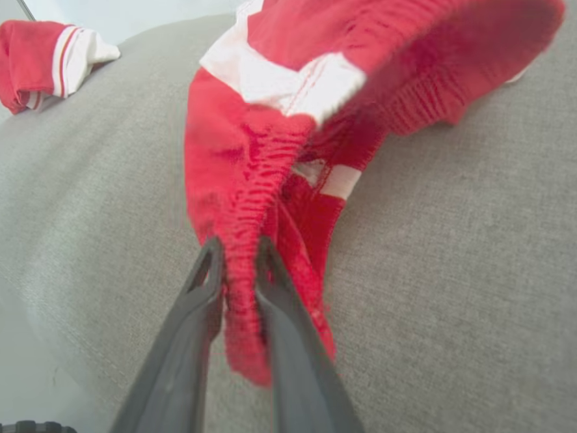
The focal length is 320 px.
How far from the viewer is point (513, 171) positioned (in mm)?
151

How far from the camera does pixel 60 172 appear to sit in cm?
27.7

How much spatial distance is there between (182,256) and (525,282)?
15.4cm

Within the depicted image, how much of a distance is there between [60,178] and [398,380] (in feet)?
1.008

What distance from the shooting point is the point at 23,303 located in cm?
19.9

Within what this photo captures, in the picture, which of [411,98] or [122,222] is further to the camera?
[122,222]

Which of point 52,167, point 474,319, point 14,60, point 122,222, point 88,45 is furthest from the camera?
point 88,45

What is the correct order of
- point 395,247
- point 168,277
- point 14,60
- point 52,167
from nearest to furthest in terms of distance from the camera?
point 395,247 < point 168,277 < point 52,167 < point 14,60

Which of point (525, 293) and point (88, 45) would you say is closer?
point (525, 293)

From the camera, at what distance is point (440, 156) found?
0.167 metres

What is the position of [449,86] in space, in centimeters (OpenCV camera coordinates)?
(6.8, -5.5, 14.5)

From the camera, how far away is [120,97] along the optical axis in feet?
1.109

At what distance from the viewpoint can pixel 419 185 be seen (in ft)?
0.523

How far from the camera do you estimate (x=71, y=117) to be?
13.87 inches

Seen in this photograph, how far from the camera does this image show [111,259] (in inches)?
7.39

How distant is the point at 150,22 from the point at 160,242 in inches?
32.48

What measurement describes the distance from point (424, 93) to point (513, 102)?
0.206 feet

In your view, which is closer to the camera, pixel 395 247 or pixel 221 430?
pixel 221 430

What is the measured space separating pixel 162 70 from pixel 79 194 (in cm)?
18.4

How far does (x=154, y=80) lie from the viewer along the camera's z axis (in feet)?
1.109

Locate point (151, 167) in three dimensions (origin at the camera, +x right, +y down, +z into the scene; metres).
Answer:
(-0.104, -0.038, 0.233)

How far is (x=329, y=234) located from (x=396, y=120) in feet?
0.216

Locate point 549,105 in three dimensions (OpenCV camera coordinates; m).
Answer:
(0.128, -0.054, 0.170)
